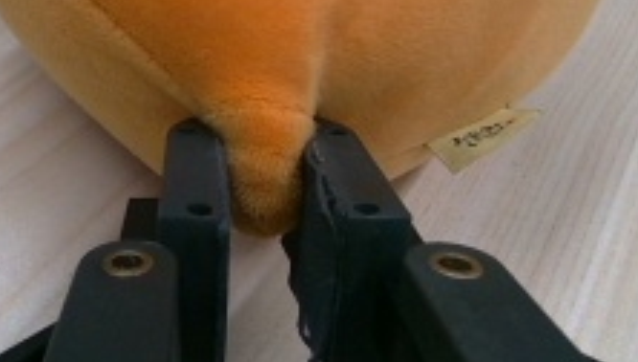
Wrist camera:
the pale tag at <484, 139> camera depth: 5.1 in.
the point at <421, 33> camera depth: 3.9 in.
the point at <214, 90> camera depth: 3.4 in.
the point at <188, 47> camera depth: 3.3 in.
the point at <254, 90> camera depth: 3.4 in.
